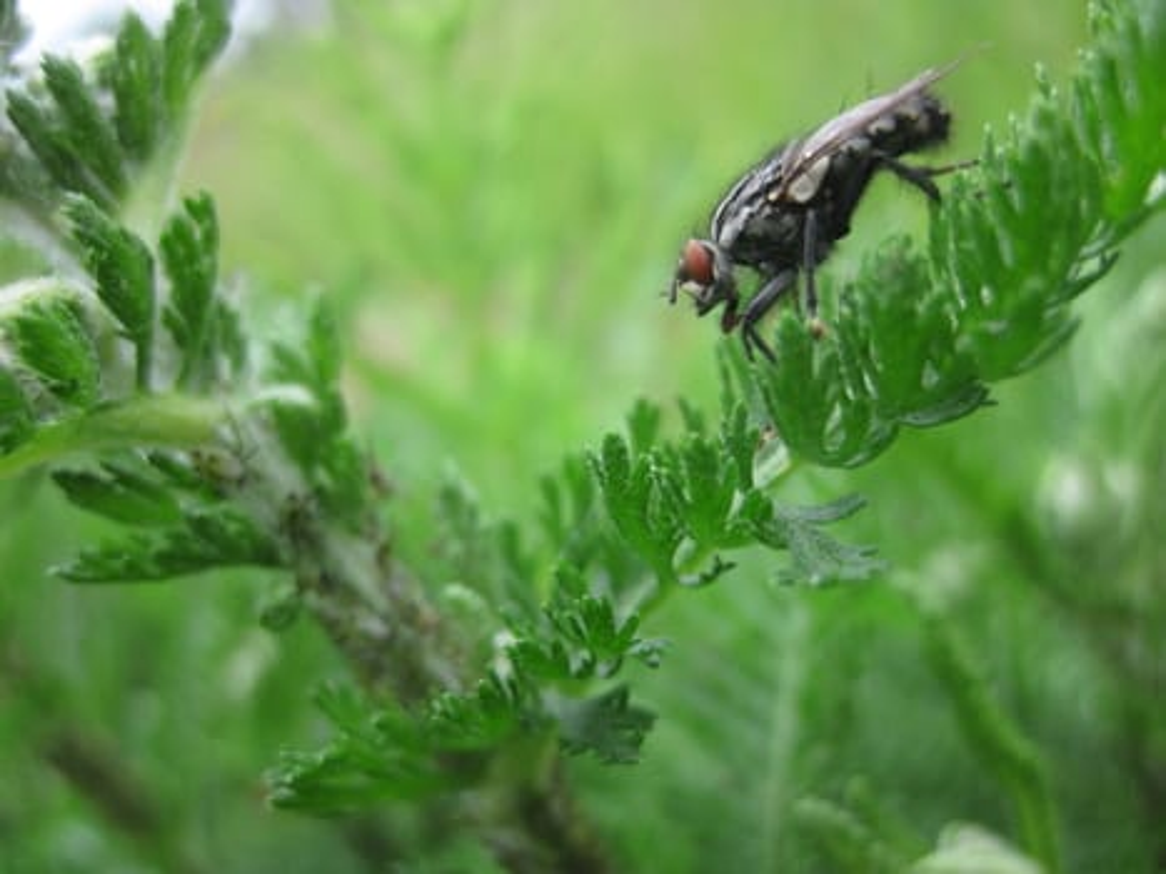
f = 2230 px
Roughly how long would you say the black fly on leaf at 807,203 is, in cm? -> 1.1 cm.
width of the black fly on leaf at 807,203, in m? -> 0.004 m.
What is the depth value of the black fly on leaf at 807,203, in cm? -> 7.3 cm.
